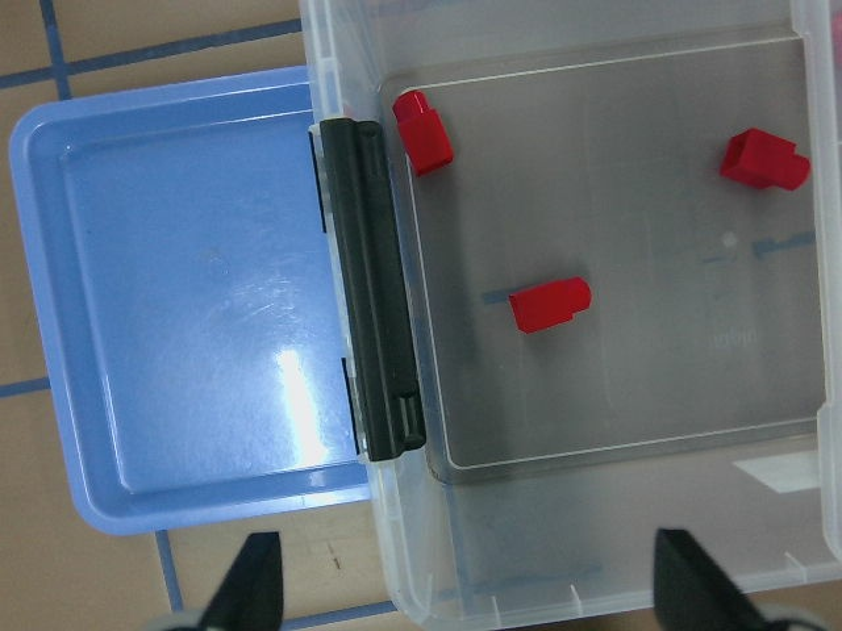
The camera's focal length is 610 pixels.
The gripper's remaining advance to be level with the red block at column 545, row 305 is thirty centimetres.
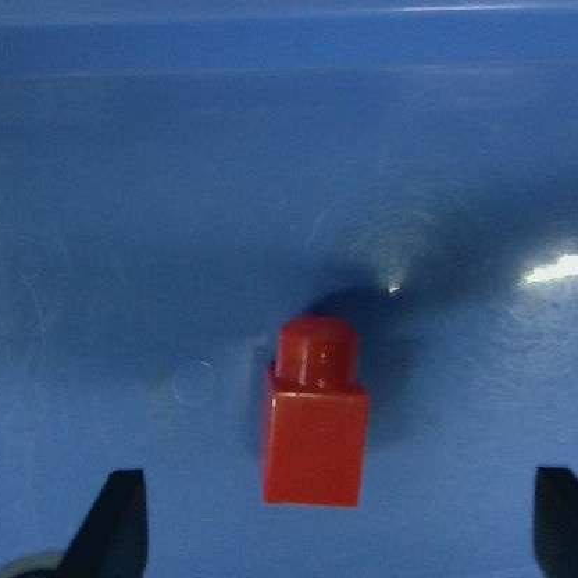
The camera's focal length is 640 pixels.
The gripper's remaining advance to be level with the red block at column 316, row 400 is five centimetres.
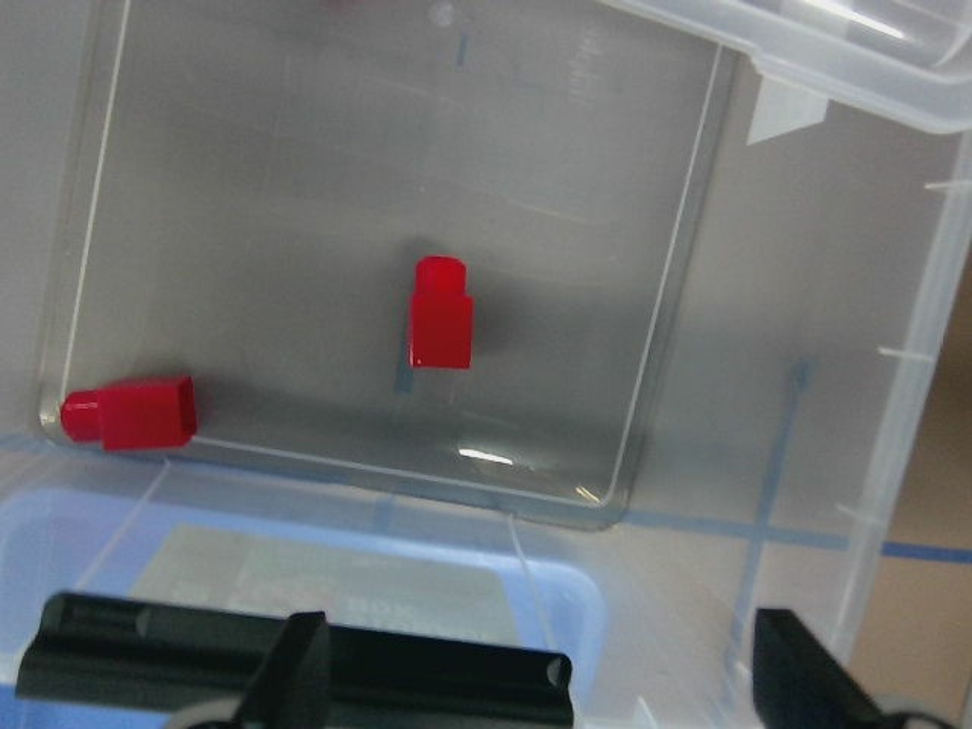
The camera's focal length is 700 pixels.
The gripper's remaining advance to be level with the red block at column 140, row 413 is eighteen centimetres.
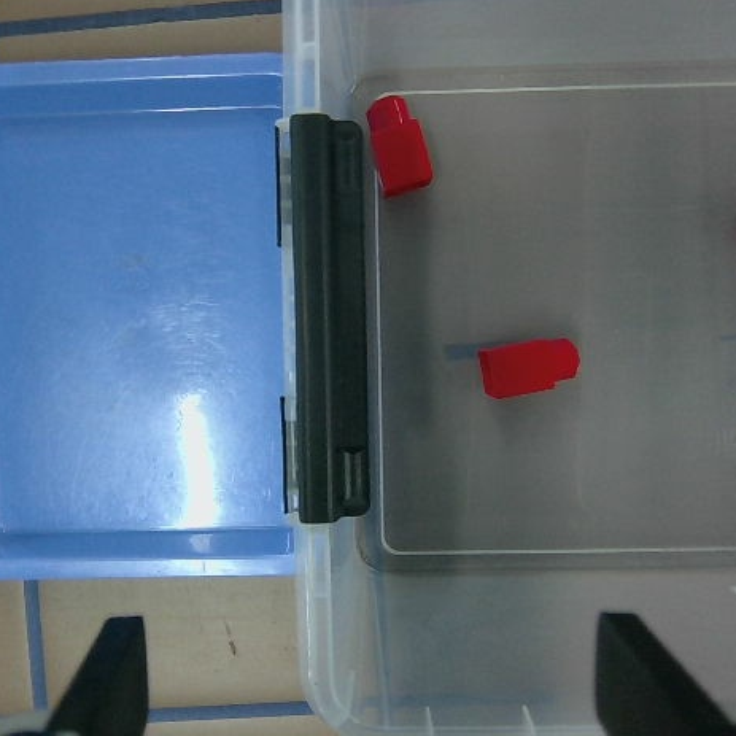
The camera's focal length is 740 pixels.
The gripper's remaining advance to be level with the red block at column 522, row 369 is thirty centimetres.
